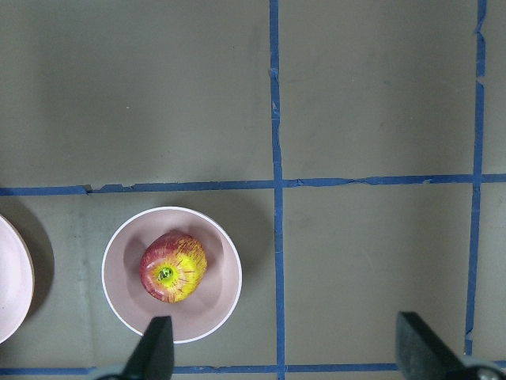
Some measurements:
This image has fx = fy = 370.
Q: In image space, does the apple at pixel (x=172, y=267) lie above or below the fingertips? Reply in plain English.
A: In the picture, the apple at pixel (x=172, y=267) is above the fingertips.
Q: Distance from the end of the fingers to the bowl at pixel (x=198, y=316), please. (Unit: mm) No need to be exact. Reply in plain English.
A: Around 288 mm to the bowl at pixel (x=198, y=316).
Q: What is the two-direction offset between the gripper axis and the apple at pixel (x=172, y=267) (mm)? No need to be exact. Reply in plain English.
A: To center the apple at pixel (x=172, y=267) on the tool axis, the gripper moves 101 mm to the left and 45 mm down.
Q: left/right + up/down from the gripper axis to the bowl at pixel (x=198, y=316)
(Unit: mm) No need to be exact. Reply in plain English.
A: The in-plane displacement from the gripper axis to the bowl at pixel (x=198, y=316) amounts to 78 mm to the left and 111 mm down.
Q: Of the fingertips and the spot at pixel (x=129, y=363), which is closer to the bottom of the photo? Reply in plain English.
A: The spot at pixel (x=129, y=363) is nearer the bottom of the photo than the fingertips.
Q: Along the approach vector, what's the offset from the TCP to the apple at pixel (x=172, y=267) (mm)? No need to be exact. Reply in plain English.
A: About 229 mm along the axis.
